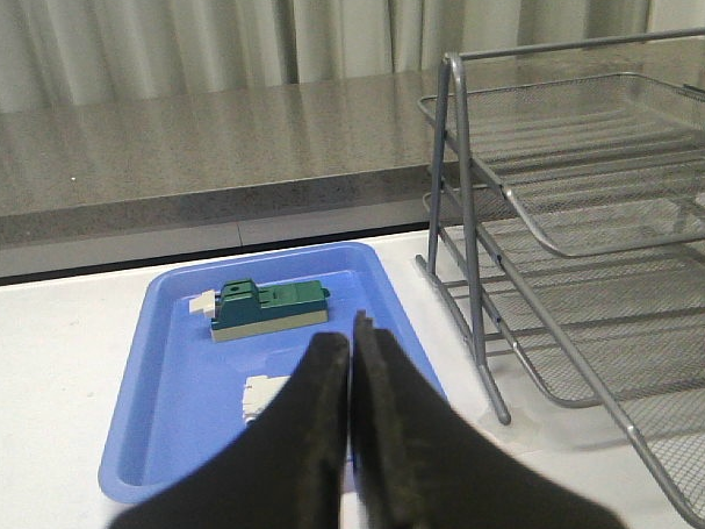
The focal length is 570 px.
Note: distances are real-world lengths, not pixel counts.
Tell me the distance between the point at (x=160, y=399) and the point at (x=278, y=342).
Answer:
About 0.118 meters
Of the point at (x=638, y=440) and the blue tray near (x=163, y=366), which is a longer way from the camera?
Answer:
The blue tray near (x=163, y=366)
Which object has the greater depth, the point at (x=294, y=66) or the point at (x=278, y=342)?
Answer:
The point at (x=294, y=66)
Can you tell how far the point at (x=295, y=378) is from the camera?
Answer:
About 0.091 meters
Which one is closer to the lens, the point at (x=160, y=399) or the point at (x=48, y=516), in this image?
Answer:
The point at (x=48, y=516)
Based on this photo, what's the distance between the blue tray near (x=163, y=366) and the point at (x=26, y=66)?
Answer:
About 0.824 meters
